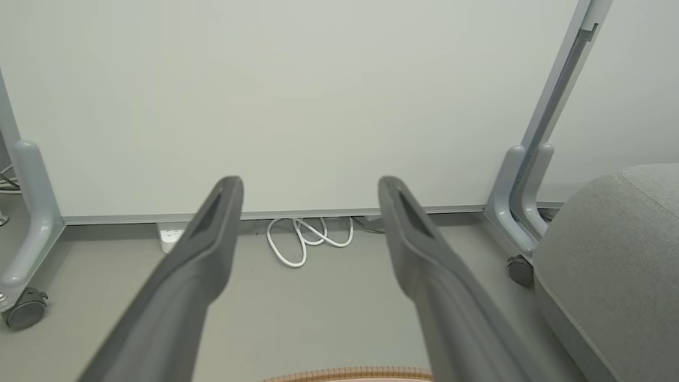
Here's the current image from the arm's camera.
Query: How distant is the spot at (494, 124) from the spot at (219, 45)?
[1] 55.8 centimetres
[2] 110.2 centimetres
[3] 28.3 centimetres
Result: 1
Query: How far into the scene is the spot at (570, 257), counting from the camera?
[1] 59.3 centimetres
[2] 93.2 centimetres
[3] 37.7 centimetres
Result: 1
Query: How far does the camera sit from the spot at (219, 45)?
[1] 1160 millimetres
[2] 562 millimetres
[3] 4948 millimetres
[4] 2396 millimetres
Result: 2
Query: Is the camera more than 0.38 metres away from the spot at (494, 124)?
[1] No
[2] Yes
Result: 2
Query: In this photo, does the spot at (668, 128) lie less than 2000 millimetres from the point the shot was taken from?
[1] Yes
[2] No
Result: 1
